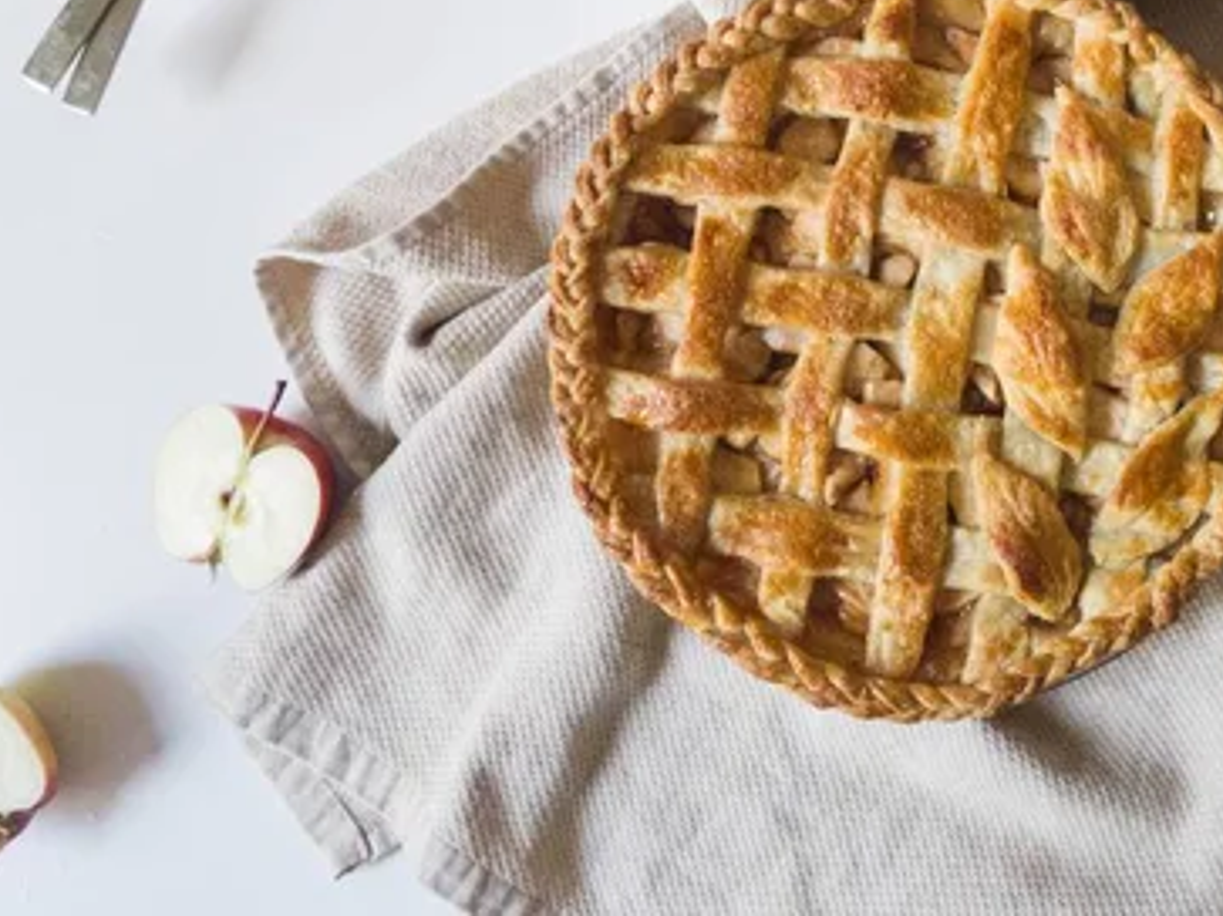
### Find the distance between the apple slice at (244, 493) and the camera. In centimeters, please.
98.0 centimeters

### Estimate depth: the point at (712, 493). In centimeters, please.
94.0 centimeters

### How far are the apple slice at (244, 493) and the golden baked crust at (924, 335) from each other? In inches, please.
10.0 inches

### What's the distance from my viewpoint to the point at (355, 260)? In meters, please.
0.983 meters

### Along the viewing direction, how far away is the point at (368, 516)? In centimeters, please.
98.3 centimeters

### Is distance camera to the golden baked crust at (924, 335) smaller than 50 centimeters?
no

